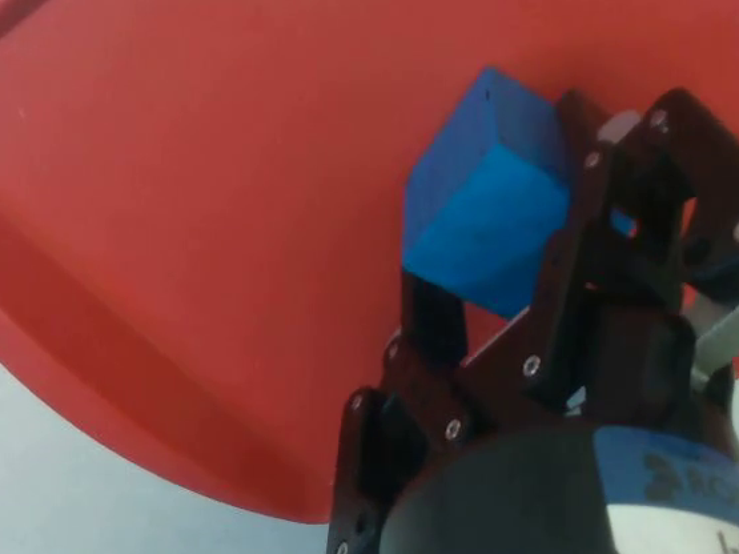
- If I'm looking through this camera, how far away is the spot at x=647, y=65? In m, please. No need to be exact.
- About 0.25 m.
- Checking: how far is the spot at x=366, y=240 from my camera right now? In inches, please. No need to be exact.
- 12 in, roughly.
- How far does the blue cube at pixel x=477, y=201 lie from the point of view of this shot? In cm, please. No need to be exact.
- I'd estimate 21 cm.
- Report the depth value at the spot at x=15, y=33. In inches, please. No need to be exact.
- Around 10 in.
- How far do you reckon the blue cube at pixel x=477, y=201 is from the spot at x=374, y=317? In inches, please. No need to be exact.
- That's roughly 5 in.
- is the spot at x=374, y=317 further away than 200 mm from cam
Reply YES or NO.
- YES
